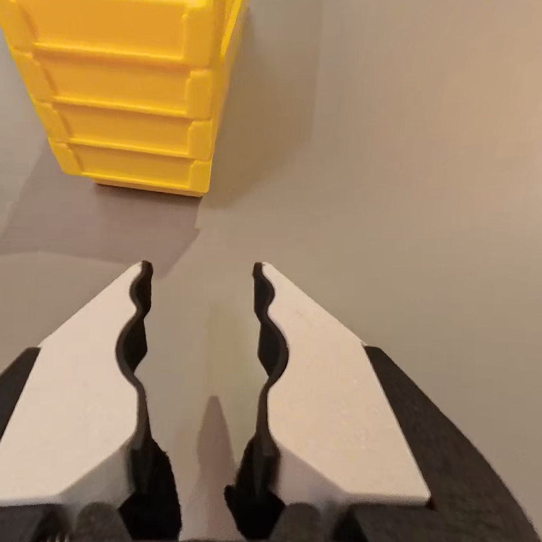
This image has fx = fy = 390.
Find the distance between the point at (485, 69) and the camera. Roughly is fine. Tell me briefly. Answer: That's 40 cm.
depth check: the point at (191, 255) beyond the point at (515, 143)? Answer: no
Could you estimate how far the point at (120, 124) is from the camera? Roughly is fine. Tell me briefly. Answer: Estimated at 21 cm.
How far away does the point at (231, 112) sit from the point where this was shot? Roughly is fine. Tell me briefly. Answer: Depth: 33 cm.
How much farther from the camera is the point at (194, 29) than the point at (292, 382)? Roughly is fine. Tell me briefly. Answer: That's about 9 cm.
